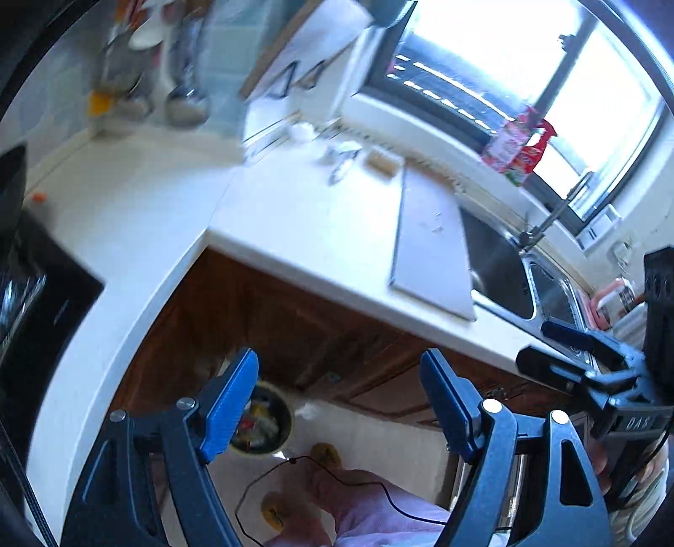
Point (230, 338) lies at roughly 27.8 inches from the camera.
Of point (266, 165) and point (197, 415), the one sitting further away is point (266, 165).
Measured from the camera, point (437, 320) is 14.9 inches away.
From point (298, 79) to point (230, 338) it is 26.8 inches.
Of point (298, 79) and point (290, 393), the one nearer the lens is point (298, 79).
